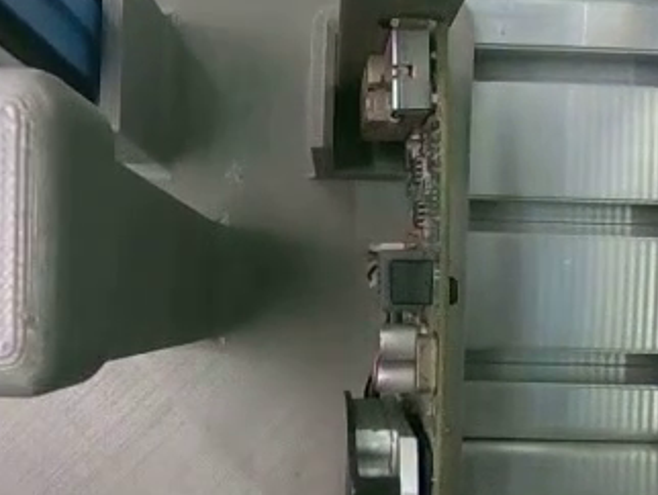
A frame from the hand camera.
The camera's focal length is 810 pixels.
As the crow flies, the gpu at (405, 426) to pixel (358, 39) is 6.6 centimetres.
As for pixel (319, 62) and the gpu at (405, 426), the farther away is pixel (319, 62).
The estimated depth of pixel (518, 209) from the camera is 21.4 centimetres.
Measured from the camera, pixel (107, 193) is 8.4 centimetres away.
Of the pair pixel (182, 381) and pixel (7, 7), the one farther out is pixel (182, 381).
